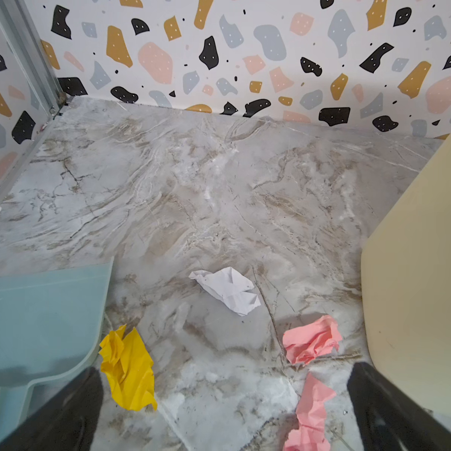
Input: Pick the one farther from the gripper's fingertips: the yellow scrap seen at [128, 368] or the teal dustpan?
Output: teal dustpan
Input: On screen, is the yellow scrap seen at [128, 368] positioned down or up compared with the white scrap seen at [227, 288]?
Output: down
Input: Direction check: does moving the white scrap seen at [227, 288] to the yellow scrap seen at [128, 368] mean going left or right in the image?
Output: left
